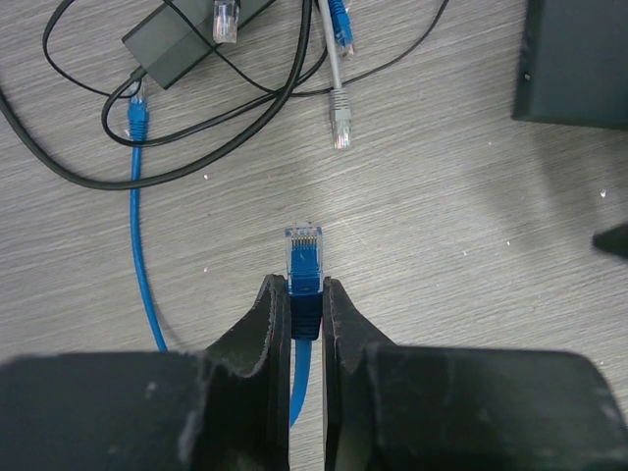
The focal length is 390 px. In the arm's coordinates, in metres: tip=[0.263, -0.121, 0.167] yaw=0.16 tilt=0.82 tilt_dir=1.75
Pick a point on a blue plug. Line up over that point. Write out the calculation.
Blue plug: at (302, 253)
Where the gripper would land: (313, 250)
Offset right in the picture ≈ 0.000 m
Offset up in the picture ≈ 0.013 m
Picture right, in the arm's axes = (cos(yaw), sin(yaw)) = (cos(0.16), sin(0.16)) = (0.987, 0.159)
Picture up, in the arm's axes = (-sin(yaw), cos(yaw)) = (-0.159, 0.987)
Move = offset right × picture right + offset up × picture up = 0.000 × (0.987, 0.159) + 0.013 × (-0.159, 0.987) = (-0.002, 0.013) m
Target = tip + move = (0.263, -0.121) + (-0.002, 0.013) = (0.261, -0.108) m
Distance to move = √((-0.002)² + 0.013²) = 0.013 m
Lined up already (within 0.02 m)? 0.013 < 0.02, so yes
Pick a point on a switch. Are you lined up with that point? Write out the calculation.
Switch: at (574, 59)
Where the gripper would land: (313, 250)
Offset right in the picture ≈ 0.181 m
Offset up in the picture ≈ 0.134 m
Picture right, in the arm's axes = (cos(yaw), sin(yaw)) = (cos(0.16), sin(0.16)) = (0.987, 0.159)
Picture up, in the arm's axes = (-sin(yaw), cos(yaw)) = (-0.159, 0.987)
Move = offset right × picture right + offset up × picture up = 0.181 × (0.987, 0.159) + 0.134 × (-0.159, 0.987) = (0.157, 0.161) m
Target = tip + move = (0.263, -0.121) + (0.157, 0.161) = (0.420, 0.040) m
Distance to move = √(0.157² + 0.161²) = 0.225 m
Lined up (within 0.02 m)? 0.225 ≥ 0.02, so no
